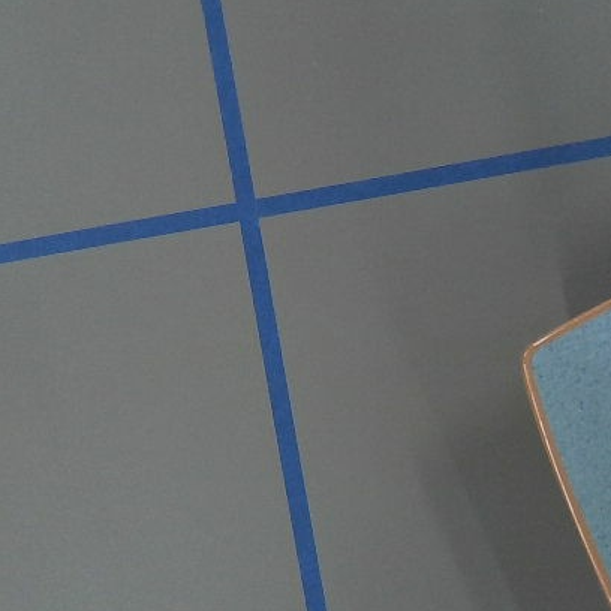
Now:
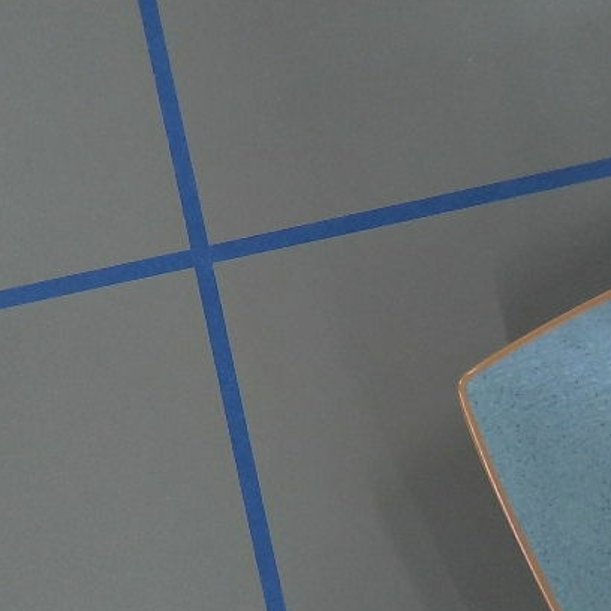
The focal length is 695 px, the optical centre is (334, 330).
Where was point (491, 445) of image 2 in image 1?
[553, 422]
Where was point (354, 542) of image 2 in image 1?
[394, 515]
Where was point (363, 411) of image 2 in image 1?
[409, 380]
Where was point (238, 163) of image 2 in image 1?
[289, 113]
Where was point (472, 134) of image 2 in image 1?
[540, 91]
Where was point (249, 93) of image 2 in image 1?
[303, 37]
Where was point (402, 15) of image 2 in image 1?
out of view
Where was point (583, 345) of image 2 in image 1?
out of view
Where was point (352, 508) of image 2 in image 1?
[394, 480]
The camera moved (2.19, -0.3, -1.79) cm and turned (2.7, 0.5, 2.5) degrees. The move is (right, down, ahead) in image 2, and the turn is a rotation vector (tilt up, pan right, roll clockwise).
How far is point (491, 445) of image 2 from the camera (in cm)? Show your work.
Match in image 1: (553, 422)
Lens distortion: small
With the camera's turn undone = (553, 422) rotated by (-2.7, -0.5, -2.5) degrees = (552, 446)
Parallax in x = 552 − 491 = 61 px
Pixels from centre = 552 − 334 = 218 px
Depth = (focal length × move right − pixels from centre × move ahead) / parallax = (695 × 2.19 − 218 × (-1.79)) / 61 = (1522.05 − (-390.22)) / 61 = 1912.27 / 61 = 31.3 cm
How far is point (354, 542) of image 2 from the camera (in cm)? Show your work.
Match in image 1: (394, 515)
Lens distortion: small
With the camera's turn undone = (394, 515) rotated by (-2.7, -0.5, -2.5) degrees = (398, 548)
Parallax in x = 398 − 354 = 44 px
Pixels from centre = 398 − 334 = 64 px
Depth = (focal length × move right − pixels from centre × move ahead) / parallax = (695 × 2.19 − 64 × (-1.79)) / 44 = (1522.05 − (-114.56)) / 44 = 1636.61 / 44 = 37.2 cm
